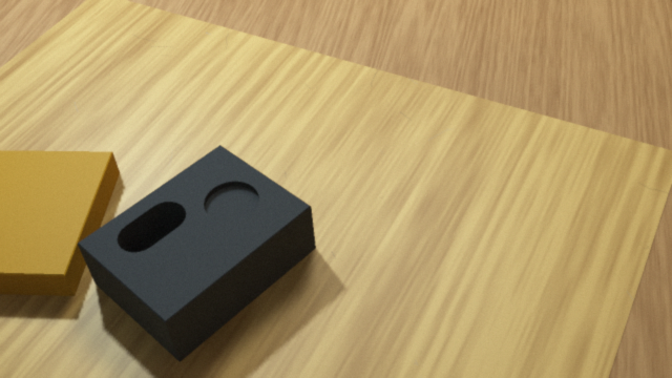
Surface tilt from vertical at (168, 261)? ~90°.
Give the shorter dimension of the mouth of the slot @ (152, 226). ~0.7 in.
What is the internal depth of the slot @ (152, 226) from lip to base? ~0.8 in.
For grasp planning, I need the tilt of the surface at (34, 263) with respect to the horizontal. ~0°.
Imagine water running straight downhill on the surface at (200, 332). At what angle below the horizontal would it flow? ~90°.
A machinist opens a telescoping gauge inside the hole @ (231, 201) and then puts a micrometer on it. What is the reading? ~1.0 in.
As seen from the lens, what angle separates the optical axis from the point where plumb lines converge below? ~44°.
